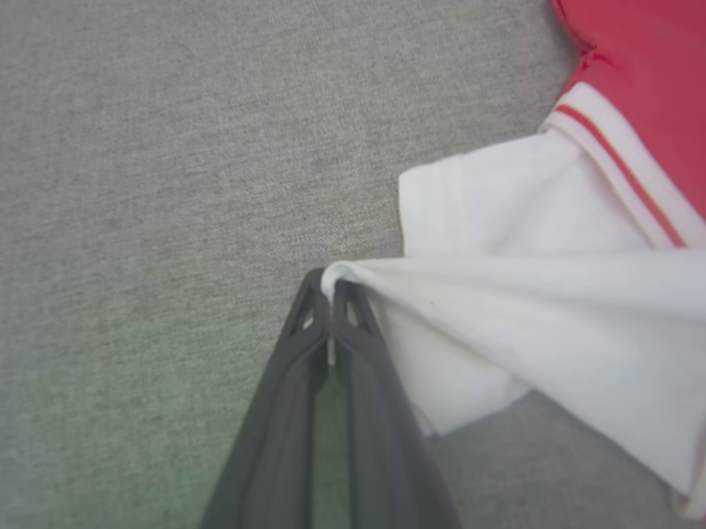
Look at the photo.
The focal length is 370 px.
Can you tell how far the point at (158, 55) is from the camera?
A. 0.13 m
B. 0.09 m
C. 0.20 m
Answer: A
Compute the depth of the point at (599, 48) in camera coordinates.
A. 0.11 m
B. 0.05 m
C. 0.51 m
D. 0.23 m
Answer: A
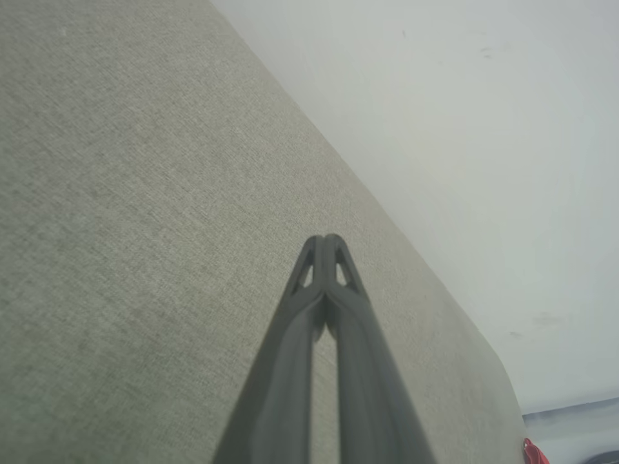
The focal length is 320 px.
Can you tell how far the point at (560, 107) is from the camera?
A. 0.50 m
B. 0.35 m
C. 0.25 m
Answer: A
Compute the depth of the point at (518, 88) in camera coordinates.
A. 0.13 m
B. 0.32 m
C. 0.50 m
D. 0.20 m
Answer: C
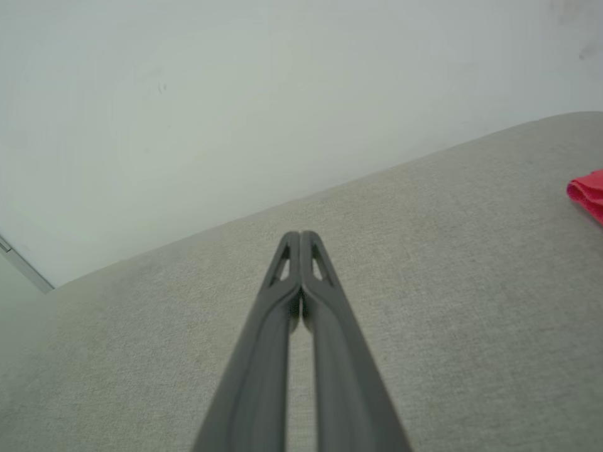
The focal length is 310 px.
Can you tell how far the point at (210, 360) is from the camera?
A. 1.03 m
B. 0.27 m
C. 0.53 m
Answer: B
Compute the depth of the point at (301, 34) in camera coordinates.
A. 0.54 m
B. 0.86 m
Answer: A
